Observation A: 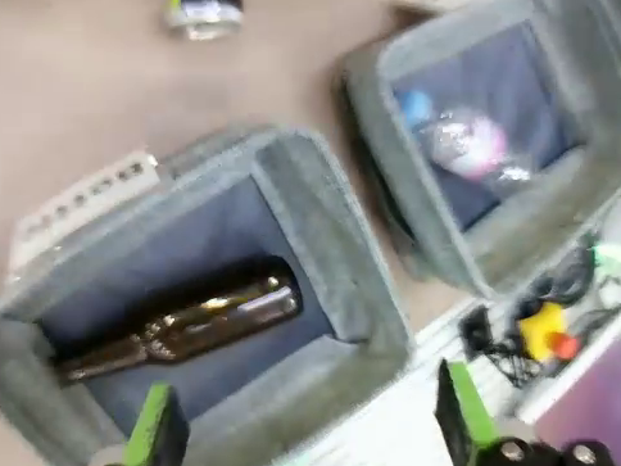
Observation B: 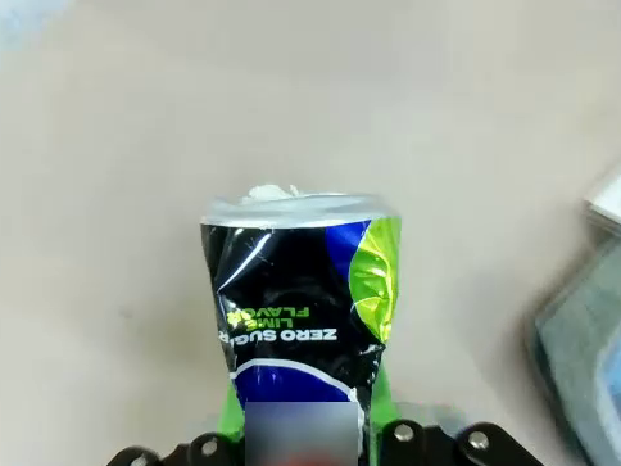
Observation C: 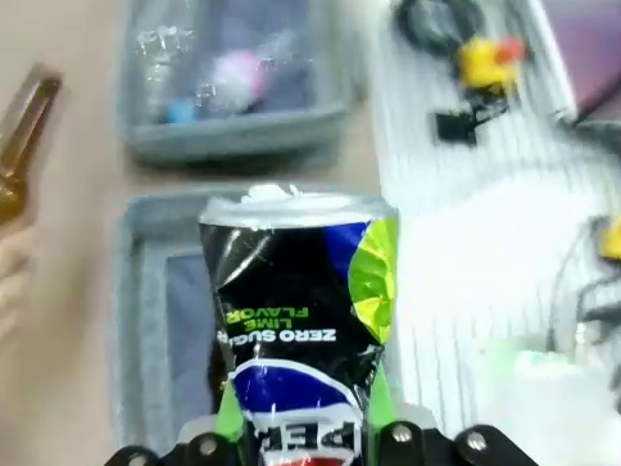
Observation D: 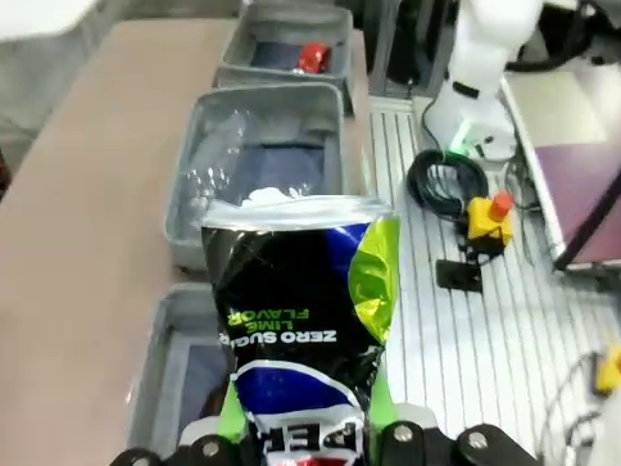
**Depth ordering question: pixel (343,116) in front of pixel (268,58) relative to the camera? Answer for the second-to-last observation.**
Yes

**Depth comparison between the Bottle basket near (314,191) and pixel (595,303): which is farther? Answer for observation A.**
pixel (595,303)

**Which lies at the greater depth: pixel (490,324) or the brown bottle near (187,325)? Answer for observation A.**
pixel (490,324)

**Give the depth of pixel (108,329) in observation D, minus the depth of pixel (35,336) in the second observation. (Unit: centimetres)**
28.5

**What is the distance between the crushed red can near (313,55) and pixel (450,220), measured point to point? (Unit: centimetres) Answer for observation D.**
40.7

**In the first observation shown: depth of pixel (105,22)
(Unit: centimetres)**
30.4

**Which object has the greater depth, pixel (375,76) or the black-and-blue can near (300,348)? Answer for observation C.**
pixel (375,76)

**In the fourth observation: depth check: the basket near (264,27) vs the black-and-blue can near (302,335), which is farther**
basket

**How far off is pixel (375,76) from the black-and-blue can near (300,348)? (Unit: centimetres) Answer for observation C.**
66.5

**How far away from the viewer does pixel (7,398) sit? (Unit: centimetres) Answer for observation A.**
26.0

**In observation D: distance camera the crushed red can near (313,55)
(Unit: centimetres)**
84.5

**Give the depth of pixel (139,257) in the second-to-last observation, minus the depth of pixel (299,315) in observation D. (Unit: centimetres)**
31.3

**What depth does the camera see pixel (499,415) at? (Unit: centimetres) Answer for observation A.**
74.7

